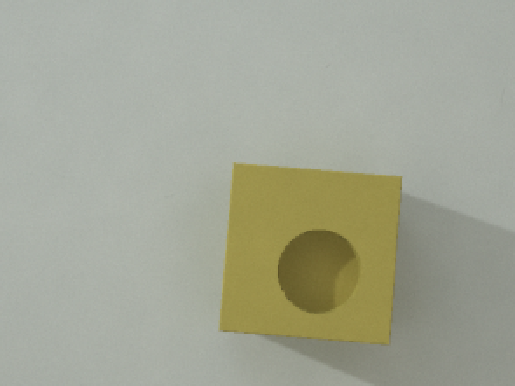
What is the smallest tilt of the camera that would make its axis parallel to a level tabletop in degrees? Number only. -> 84
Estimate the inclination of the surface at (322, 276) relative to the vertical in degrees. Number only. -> 90
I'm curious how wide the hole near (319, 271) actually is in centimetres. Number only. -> 3.1
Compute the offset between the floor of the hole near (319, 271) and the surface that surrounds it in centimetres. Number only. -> 1.1
